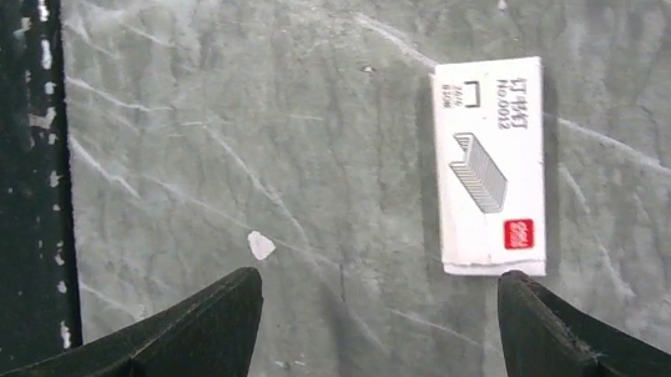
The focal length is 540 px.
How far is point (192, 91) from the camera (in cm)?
17.9
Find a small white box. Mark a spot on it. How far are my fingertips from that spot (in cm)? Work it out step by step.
Where the fingertips would meet: at (377, 284), depth ≈ 14.9 cm
Small white box: at (487, 93), depth ≈ 14.5 cm
Ahead = object depth - fingertip depth = 14.5 - 14.9 = -0.4 cm
Right of the fingertips ≈ 2.9 cm
Down from the fingertips ≈ -5.2 cm
Distance = √(ahead² + right² + down²) = √((-0.4)² + 2.9² + (-5.2)²) = 6.0 cm
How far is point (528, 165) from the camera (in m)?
0.148
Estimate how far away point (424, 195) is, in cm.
17.3
